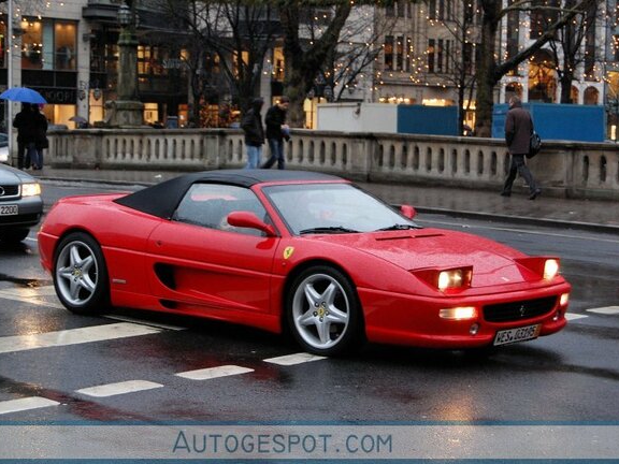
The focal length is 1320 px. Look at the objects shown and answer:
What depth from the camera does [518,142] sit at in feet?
82.5

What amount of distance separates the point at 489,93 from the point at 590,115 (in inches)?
183

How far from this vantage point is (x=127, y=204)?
10635mm

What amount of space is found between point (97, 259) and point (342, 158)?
2030 cm

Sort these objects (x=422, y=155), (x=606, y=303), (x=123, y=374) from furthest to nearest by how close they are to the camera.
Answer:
1. (x=422, y=155)
2. (x=606, y=303)
3. (x=123, y=374)

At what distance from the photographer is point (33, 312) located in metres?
10.8

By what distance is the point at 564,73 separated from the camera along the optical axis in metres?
52.4

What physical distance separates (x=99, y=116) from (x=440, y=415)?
67268mm

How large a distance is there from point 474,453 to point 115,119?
32.5 m

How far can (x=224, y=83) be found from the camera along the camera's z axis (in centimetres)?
7211

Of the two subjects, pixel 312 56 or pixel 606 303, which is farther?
pixel 312 56

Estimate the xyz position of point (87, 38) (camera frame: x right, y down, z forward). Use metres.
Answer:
(-11.92, -10.42, 70.89)

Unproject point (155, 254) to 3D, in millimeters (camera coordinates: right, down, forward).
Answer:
(-1173, 168, 10034)

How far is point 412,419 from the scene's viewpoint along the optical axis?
7.25 m

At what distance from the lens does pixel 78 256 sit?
10610mm

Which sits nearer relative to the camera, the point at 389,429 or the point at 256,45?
the point at 389,429

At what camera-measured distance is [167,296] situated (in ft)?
32.7

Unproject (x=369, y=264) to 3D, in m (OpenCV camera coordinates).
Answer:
(0.39, 0.22, 8.72)

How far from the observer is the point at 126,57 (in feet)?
119

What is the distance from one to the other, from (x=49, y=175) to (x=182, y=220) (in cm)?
2218

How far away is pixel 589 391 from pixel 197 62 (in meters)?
54.8

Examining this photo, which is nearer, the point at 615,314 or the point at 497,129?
the point at 615,314

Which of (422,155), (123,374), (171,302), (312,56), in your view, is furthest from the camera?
(312,56)
